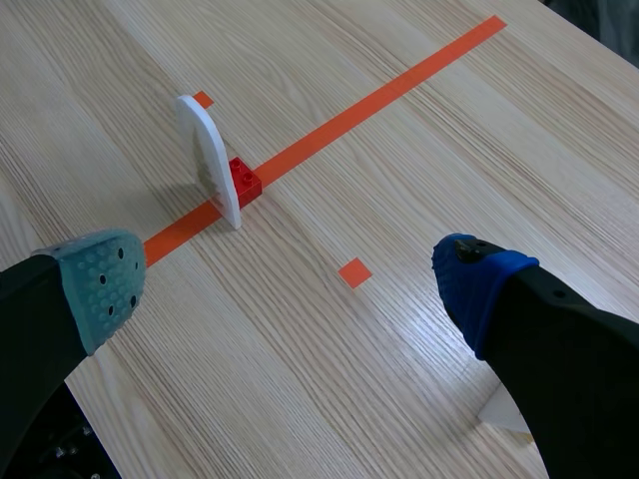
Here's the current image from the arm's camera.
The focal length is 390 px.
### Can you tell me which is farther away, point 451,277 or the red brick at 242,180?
The red brick at 242,180

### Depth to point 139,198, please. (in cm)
About 32.3 centimeters

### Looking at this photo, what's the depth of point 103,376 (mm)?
About 269 millimeters

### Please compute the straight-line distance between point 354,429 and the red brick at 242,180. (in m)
About 0.207 meters

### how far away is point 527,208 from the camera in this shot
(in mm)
About 343 millimeters

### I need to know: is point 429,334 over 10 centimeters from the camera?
Yes

